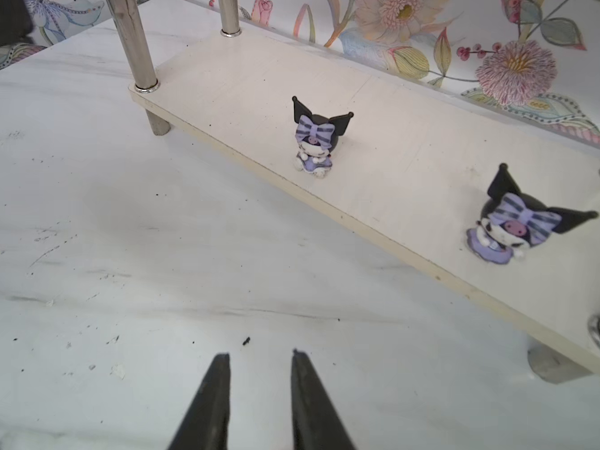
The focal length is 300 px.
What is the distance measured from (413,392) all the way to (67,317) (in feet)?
0.982

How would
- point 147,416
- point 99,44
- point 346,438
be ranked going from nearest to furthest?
point 346,438 → point 147,416 → point 99,44

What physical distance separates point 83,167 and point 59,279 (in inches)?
5.55

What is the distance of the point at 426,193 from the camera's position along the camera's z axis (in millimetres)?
282

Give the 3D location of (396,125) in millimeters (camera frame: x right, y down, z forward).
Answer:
(100, -100, 329)

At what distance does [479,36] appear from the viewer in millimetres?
461

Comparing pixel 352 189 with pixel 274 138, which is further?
pixel 274 138

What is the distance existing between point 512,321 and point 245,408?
0.203m

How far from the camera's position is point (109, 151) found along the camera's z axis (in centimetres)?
35.6

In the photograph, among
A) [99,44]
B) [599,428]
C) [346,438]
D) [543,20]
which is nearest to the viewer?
[346,438]

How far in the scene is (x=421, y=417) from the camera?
0.835 feet

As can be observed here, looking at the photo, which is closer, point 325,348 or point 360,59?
point 325,348

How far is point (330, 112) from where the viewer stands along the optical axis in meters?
0.331

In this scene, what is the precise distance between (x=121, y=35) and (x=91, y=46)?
1.017 feet

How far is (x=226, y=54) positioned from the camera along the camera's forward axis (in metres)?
0.379

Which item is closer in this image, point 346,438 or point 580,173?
point 346,438

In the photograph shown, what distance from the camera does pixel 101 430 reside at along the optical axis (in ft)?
0.715

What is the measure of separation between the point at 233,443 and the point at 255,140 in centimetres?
23.9

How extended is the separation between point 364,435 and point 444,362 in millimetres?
88

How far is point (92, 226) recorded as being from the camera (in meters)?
0.299

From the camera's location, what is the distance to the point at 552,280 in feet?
0.820

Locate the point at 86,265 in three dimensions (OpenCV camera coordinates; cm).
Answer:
(-21.3, 3.8, 27.7)

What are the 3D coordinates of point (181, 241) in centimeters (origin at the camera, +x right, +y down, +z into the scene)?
(-12.6, 1.6, 30.3)
